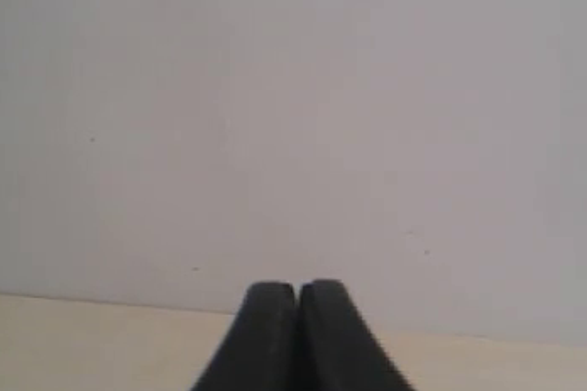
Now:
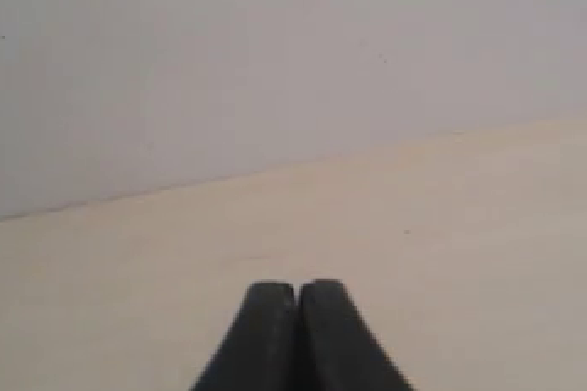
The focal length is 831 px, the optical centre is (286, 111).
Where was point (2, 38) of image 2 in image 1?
[91, 146]
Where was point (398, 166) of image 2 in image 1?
[415, 357]
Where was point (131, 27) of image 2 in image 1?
[205, 166]
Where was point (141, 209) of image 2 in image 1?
[170, 328]
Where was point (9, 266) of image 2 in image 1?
[40, 355]
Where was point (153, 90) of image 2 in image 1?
[209, 224]
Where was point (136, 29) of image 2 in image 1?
[209, 168]
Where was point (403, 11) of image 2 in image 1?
[454, 215]
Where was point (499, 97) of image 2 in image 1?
[527, 315]
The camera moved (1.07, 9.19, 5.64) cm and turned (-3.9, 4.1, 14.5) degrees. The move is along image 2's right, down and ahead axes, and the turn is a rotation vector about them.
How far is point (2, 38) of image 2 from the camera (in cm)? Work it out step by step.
Match in image 1: (91, 146)
Lens distortion: small
Corrected for the turn = (91, 146) rotated by (3.9, -4.1, -14.5) degrees = (36, 146)
Disparity in y = 146 - 38 = 108 px
Pixels from centre = 146 - 111 = 35 px
Depth = (focal length * move down - pixels from centre * move ahead) / disparity = (831 * 9.19 - 35 * 5.64) / 108 = (7636.89 - 197.4) / 108 = 7439.49 / 108 = 68.9 cm
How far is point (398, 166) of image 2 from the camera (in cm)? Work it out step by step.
Match in image 1: (415, 357)
Lens distortion: small
Corrected for the turn = (415, 357) rotated by (3.9, -4.1, -14.5) degrees = (402, 263)
Disparity in y = 263 - 166 = 97 px
Pixels from centre = 263 - 111 = 152 px
Depth = (focal length * move down - pixels from centre * move ahead) / disparity = (831 * 9.19 - 152 * 5.64) / 97 = (7636.89 - 857.28) / 97 = 6779.61 / 97 = 69.9 cm
